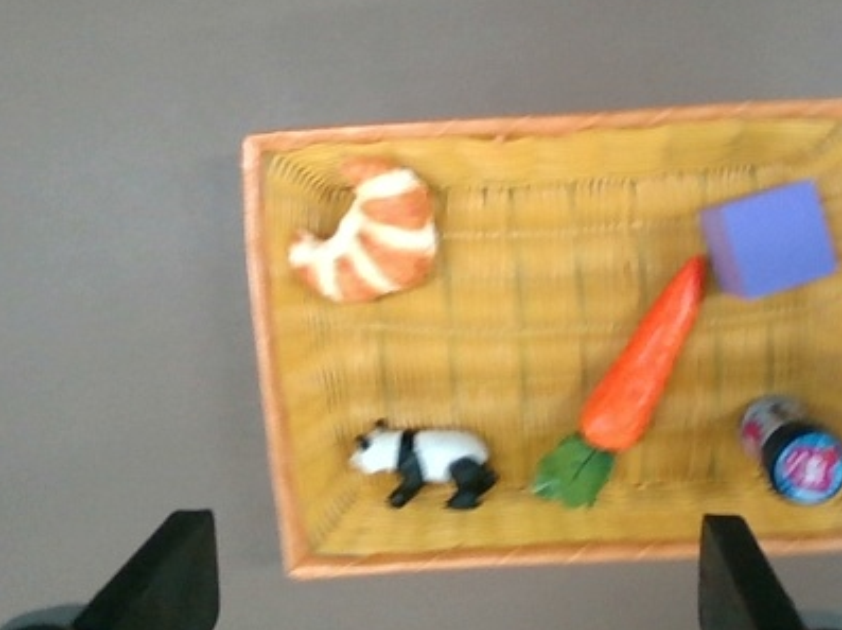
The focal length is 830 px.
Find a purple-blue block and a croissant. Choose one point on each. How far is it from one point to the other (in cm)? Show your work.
Purple-blue block: at (768, 238), depth ≈ 50.6 cm
Croissant: at (382, 249), depth ≈ 52.6 cm
Difference across the image ≈ 24.1 cm
Depth difference = 52.6 - 50.6 = 2.0 cm
Distance = √(difference across the image² + depth difference²) = √(24.1² + 2.0²) = 24.2 cm
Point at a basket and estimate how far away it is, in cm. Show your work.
Position in the image: (567, 213)
Edges: (564, 114), (587, 559)
Apparent size = √((587 - 564)² + (559 - 114)²) = 446 px
True size ≈ 27.9 cm
Distance = focal length × true size / apparent size = 830 × 27.9 / 446 = 51.9 cm
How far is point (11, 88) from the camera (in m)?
0.578
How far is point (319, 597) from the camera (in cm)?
58.6
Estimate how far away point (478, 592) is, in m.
0.584
